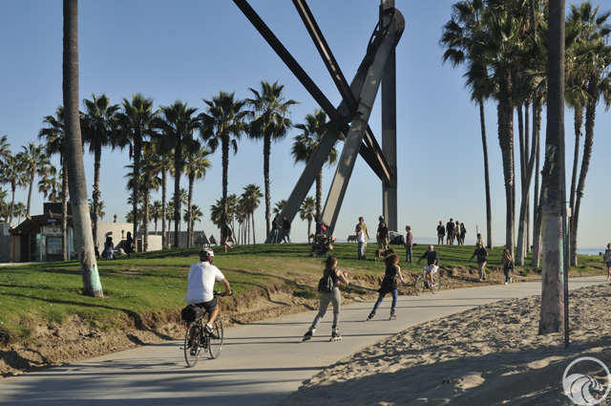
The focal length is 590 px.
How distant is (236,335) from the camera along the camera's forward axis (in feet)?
41.8

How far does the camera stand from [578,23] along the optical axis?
106 feet

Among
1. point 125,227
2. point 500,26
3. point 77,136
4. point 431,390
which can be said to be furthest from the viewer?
point 125,227

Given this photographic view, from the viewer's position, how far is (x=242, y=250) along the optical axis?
101ft

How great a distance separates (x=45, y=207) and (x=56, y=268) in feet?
170

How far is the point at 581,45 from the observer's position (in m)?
30.6

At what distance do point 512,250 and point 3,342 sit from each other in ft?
97.1

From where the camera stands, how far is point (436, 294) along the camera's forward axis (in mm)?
21656

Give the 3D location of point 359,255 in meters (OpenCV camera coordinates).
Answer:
(2.50, 2.44, 27.39)

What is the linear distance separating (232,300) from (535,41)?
23461 millimetres

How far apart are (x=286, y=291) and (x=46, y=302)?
8510 mm

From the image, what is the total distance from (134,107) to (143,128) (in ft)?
5.88

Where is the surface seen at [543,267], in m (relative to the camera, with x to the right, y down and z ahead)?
(4.35, 1.17, 10.77)

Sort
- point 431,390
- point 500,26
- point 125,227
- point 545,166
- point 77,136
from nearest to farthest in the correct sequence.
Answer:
1. point 431,390
2. point 545,166
3. point 77,136
4. point 500,26
5. point 125,227

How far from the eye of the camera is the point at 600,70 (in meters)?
33.9

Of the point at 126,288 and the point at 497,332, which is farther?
the point at 126,288

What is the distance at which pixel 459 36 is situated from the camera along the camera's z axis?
3778 cm

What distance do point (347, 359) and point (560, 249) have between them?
4392 millimetres

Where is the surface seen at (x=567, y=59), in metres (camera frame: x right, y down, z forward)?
(13.39, -7.32, 30.19)

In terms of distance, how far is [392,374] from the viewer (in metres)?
8.10

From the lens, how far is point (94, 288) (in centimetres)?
1344

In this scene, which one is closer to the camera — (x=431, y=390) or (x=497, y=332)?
(x=431, y=390)

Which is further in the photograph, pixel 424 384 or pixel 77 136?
pixel 77 136
